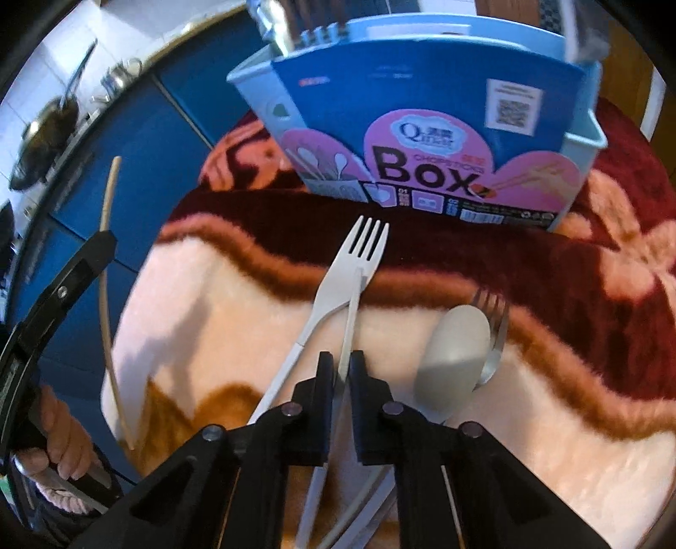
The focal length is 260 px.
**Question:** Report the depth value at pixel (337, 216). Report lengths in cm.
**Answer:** 16.3cm

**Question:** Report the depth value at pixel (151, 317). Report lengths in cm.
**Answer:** 19.7cm

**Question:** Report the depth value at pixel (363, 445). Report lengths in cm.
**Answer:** 6.7cm

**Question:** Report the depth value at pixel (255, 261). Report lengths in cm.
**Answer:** 17.0cm

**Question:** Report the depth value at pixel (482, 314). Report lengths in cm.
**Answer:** 10.6cm

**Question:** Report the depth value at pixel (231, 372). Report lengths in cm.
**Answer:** 14.7cm

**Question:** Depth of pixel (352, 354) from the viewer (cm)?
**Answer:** 11.7cm

